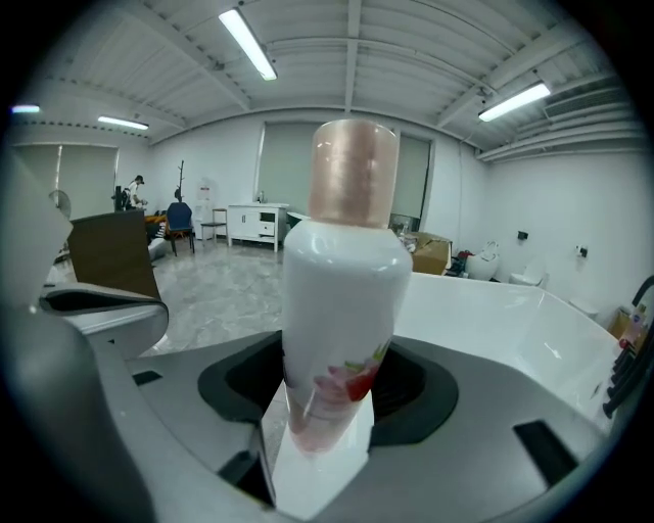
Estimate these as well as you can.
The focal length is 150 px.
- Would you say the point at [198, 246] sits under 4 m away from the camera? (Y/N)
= Y
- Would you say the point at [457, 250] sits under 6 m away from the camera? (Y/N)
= Y
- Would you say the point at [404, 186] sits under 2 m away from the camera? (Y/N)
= N
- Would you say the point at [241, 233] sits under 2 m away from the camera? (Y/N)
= N
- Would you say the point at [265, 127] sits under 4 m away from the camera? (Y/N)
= Y
